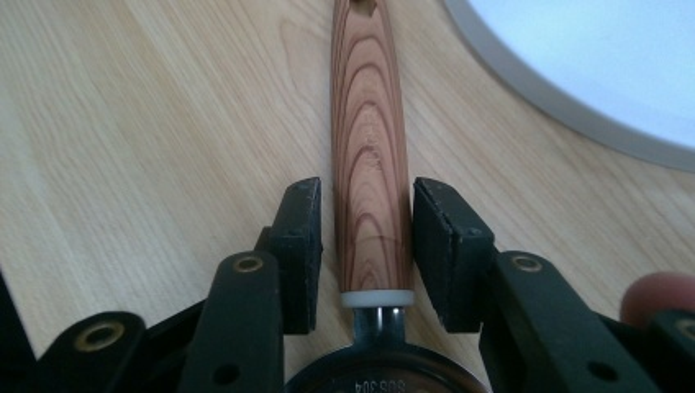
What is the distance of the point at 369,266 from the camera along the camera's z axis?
0.281 ft

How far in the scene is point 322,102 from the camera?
12.9 centimetres

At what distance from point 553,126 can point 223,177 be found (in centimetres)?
11.5

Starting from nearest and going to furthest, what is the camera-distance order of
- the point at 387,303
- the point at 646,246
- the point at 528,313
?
the point at 528,313, the point at 387,303, the point at 646,246

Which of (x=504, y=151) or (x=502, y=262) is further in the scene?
(x=504, y=151)

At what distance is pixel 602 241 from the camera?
0.112 m

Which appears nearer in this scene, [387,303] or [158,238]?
[387,303]

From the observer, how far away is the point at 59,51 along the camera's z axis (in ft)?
0.454

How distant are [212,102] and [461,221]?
0.100 metres

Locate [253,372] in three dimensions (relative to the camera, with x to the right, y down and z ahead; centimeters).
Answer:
(-1.2, 2.3, 4.7)

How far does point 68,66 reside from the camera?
136 millimetres

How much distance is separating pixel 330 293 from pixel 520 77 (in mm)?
97

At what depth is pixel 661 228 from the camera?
11.3cm

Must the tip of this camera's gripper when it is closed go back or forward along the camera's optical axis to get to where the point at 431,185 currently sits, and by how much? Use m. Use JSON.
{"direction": "back", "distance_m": 0.022}

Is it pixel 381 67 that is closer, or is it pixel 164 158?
pixel 381 67

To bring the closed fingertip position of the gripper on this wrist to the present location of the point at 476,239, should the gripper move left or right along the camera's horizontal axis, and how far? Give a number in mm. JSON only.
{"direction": "right", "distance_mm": 17}

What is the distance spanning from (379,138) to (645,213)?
0.093 m

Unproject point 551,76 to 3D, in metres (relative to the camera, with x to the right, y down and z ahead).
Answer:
(0.067, -0.039, 0.116)

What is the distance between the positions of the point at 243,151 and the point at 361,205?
5.7 cm

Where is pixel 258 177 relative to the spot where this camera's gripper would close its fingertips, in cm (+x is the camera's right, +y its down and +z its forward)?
(-3.9, -1.3, 1.0)

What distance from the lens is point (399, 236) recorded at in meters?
0.089

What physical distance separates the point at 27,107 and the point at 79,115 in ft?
0.068

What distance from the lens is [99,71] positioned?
0.135 metres

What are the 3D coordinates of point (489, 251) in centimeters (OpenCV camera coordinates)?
(2.9, 1.1, 7.1)

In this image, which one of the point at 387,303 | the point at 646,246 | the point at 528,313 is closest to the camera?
the point at 528,313

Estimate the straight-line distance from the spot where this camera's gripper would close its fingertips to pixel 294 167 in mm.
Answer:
33

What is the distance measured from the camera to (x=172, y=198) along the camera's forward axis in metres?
0.121
